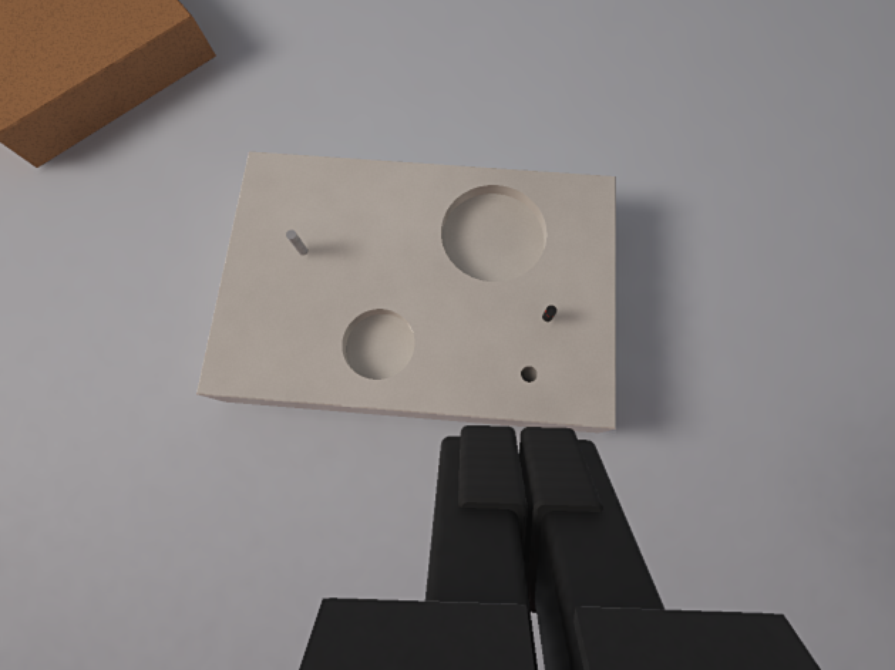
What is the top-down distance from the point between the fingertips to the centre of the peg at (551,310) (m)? 0.068
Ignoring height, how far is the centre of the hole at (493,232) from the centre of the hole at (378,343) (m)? 0.071
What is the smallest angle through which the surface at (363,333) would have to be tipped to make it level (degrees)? 0
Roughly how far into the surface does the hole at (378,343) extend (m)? 0.007
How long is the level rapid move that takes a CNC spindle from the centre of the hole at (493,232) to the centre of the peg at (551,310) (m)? 0.045
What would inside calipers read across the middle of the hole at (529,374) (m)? 0.007
